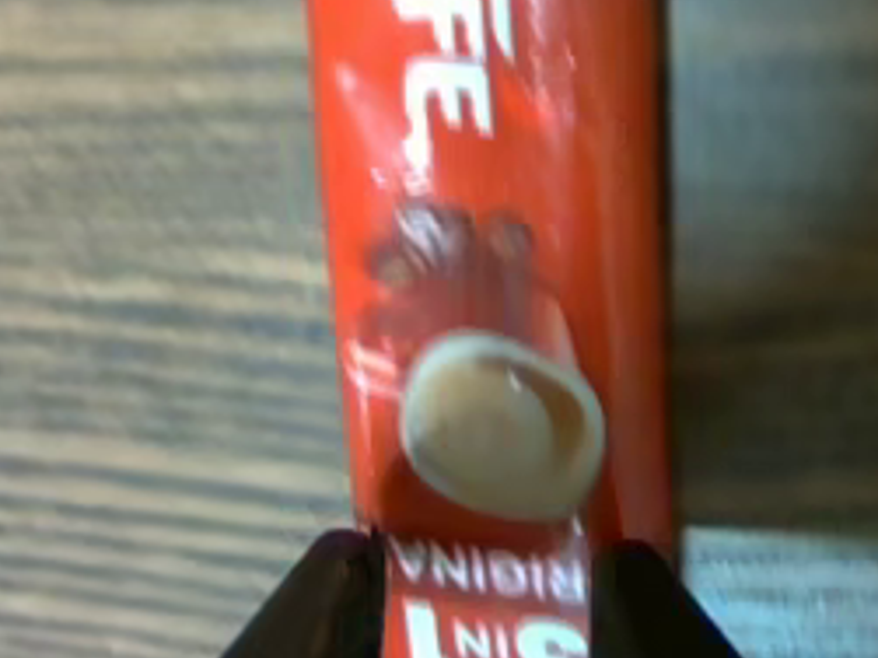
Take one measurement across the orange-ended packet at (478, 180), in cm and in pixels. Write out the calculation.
Actual size ≈ 2.7 cm
Edge pixels: (323, 185), (655, 175)
Size in the image = sqrt((655 - 323)^2 + (185 - 175)^2) = 332 px
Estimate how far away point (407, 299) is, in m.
0.09
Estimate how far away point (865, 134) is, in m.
0.09
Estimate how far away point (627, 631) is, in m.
0.07
